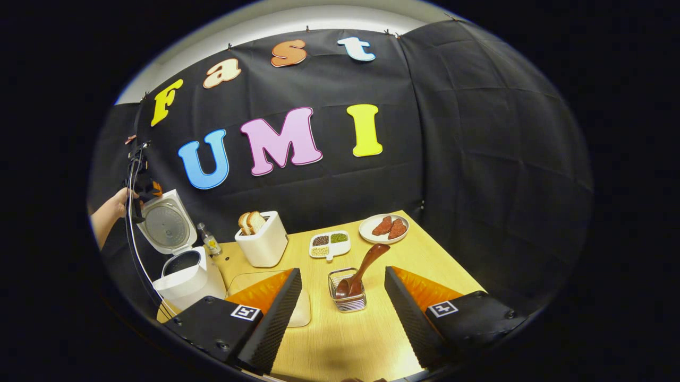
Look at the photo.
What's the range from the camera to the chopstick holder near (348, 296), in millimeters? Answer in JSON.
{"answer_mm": 307}

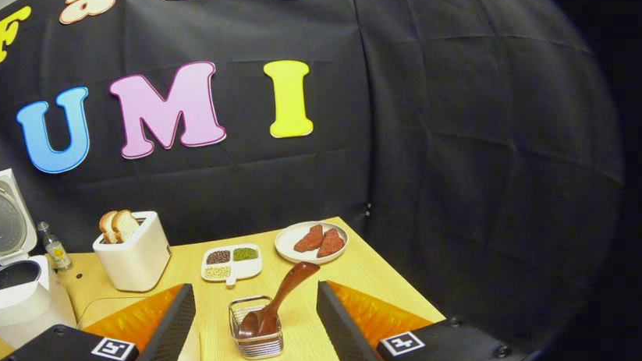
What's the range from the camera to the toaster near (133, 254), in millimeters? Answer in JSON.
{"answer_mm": 409}

